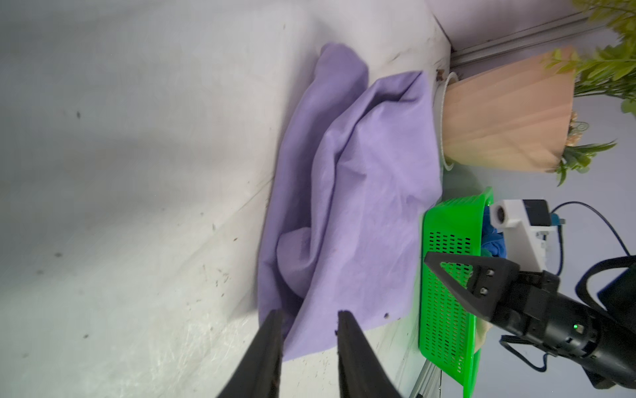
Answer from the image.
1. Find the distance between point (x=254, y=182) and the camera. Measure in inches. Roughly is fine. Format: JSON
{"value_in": 6}
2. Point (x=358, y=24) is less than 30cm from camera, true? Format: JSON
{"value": true}
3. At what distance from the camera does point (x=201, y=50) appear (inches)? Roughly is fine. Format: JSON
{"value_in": 5}
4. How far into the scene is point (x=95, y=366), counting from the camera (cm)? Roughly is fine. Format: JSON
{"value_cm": 10}
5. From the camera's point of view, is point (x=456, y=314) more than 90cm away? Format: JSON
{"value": false}
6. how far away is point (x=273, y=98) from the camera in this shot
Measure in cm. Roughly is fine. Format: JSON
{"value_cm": 16}
